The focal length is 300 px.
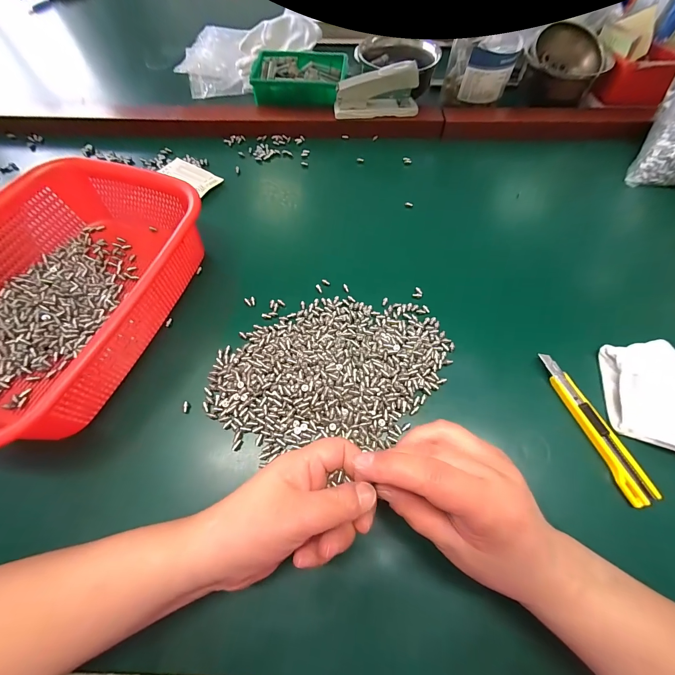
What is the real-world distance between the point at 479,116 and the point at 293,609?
71.3cm

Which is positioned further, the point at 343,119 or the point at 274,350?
the point at 343,119

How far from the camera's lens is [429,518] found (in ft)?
0.593

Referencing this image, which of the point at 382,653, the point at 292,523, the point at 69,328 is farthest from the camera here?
the point at 69,328

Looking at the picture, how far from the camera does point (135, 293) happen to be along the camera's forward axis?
0.247 m

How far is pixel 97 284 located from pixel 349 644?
1.328 ft

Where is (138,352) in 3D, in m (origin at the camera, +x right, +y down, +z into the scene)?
(-0.193, 0.014, 0.289)

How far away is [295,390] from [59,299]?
0.273 metres

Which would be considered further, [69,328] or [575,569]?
[69,328]

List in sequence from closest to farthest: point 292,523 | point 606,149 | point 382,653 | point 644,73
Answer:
point 292,523 → point 382,653 → point 644,73 → point 606,149

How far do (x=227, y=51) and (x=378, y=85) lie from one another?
350 mm

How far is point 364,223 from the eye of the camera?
53.9cm

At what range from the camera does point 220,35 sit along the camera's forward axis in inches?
23.21

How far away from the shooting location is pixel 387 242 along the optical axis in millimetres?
555

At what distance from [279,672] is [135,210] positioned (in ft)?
1.546

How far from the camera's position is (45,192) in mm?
331

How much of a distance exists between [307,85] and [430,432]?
0.533 meters

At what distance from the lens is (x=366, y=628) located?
0.695 ft

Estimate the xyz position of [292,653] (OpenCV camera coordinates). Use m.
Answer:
(-0.031, 0.215, 0.202)

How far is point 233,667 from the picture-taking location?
199 mm

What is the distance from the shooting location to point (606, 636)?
0.527 feet

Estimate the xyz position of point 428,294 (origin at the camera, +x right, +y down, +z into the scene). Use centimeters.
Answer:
(16.7, -7.9, 54.7)

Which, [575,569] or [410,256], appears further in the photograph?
[410,256]
